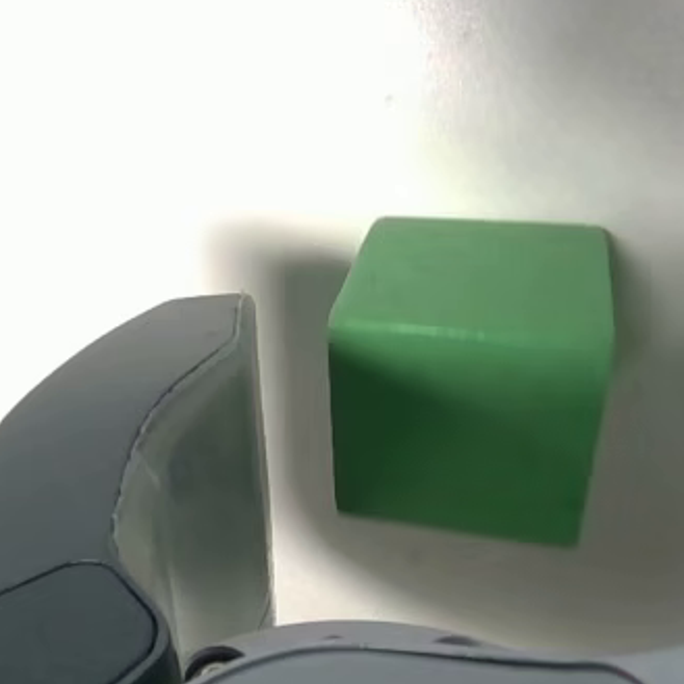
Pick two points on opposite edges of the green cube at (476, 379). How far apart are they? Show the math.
Actual size ≈ 3.9 cm
Edges: (328, 371), (606, 387)
Size in pixels = √((606 − 328)² + (387 − 371)²) = 278 px
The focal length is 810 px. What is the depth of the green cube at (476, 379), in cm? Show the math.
Depth = focal length × actual size ÷ size in pixels = 810 × 3.9 ÷ 278 = 11.4 cm
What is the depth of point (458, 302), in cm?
12.2
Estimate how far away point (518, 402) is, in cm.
11.6
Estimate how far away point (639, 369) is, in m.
0.15
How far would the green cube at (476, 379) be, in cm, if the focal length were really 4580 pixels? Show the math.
Depth = focal length × actual size ÷ size in pixels = 4580 × 3.9 ÷ 278 = 64.3 cm
